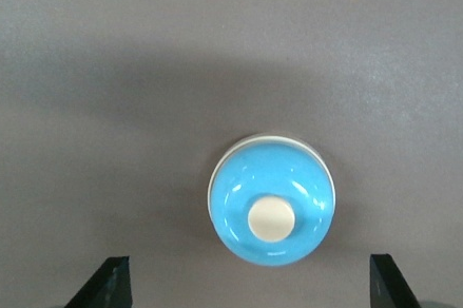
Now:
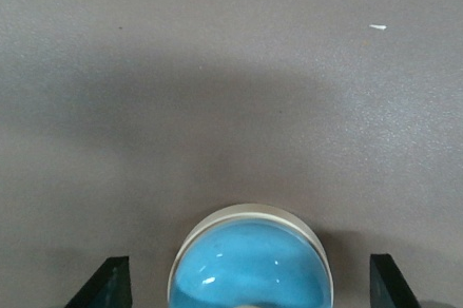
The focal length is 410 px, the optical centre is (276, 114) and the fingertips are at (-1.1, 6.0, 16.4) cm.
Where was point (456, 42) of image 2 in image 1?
out of view
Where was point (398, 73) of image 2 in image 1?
[380, 23]
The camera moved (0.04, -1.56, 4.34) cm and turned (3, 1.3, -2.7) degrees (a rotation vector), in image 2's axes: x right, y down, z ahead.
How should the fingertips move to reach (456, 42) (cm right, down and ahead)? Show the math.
Match in image 1: out of view, so can't triangulate
Depth ≈ 16.4 cm
Right of the camera = (x - centre x) * depth / focal length = (456 - 276) * 16.4 / 410 = 7.2 cm
Down from the camera = (y - centre y) * depth / focal length = (42 - 114) * 16.4 / 410 = -2.9 cm
Offset = (right, down, depth) - fingertips = (7.2, -2.9, 16.4) - (-1.1, 6.0, 16.4) = (8.3, -8.9, 0.0) cm
Between the fingers? no
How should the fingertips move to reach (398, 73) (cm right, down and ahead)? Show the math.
Match in image 1: (380, 23)
Lens distortion: small
Corrected for the turn = (380, 23) rotated by (-3, -1.3, 2.7) degrees = (373, 50)
Disparity in x = 373 - 398 = -25 px
Pixels from centre = 373 - 276 = 97 px
Depth = (focal length * move right - pixels from centre * move ahead) / disparity = (410 * 0.04 - 97 * 4.34) / (-25) = (16.4 - 420.98) / (-25) = -404.58 / (-25) = 16.2 cm
Right of the camera = (x - centre x) * depth / focal length = (398 - 276) * 16.2 / 410 = 4.8 cm
Down from the camera = (y - centre y) * depth / focal length = (73 - 114) * 16.2 / 410 = -1.6 cm
Offset = (right, down, depth) - fingertips = (4.8, -1.6, 16.2) - (-1.1, 6.0, 16.4) = (5.9, -7.6, -0.2) cm
Between the fingers? no
